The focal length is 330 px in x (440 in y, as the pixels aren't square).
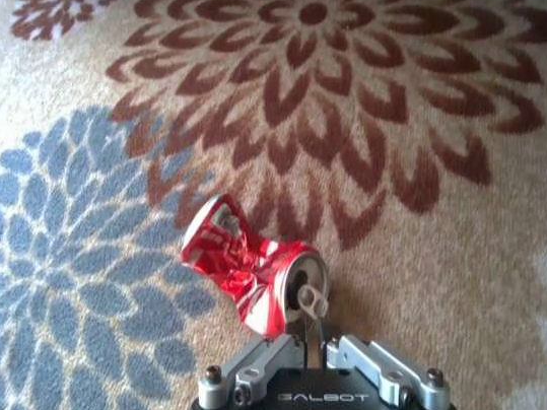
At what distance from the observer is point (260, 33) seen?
435mm

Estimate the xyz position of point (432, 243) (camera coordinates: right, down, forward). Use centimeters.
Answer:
(13.3, 2.4, 26.5)

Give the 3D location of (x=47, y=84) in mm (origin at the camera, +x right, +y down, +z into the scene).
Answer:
(-312, -124, 481)

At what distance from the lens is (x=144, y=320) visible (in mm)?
291

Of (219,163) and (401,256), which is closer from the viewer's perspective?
(401,256)

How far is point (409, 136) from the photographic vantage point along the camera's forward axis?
12.49 inches

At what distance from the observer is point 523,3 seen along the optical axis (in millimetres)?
367

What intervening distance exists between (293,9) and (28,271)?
379 millimetres

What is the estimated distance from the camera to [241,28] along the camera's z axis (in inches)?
17.65

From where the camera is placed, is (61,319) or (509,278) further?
(61,319)

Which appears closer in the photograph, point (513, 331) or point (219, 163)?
point (513, 331)

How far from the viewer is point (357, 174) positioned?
310 mm

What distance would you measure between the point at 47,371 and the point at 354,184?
0.296m

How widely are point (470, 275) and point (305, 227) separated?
13.7 centimetres

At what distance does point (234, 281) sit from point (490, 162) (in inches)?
9.45

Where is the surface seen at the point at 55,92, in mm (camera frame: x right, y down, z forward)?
(-293, -113, 467)

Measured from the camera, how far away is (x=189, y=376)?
0.261 m

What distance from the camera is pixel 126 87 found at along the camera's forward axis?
1.446 feet

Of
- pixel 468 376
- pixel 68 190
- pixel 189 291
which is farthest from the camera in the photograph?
pixel 68 190

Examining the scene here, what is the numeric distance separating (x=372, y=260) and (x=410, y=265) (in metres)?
0.030

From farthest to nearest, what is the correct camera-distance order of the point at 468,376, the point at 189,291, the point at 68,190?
the point at 68,190 → the point at 189,291 → the point at 468,376

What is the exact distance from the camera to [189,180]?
35.0 centimetres

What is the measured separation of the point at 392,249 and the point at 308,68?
0.198 m
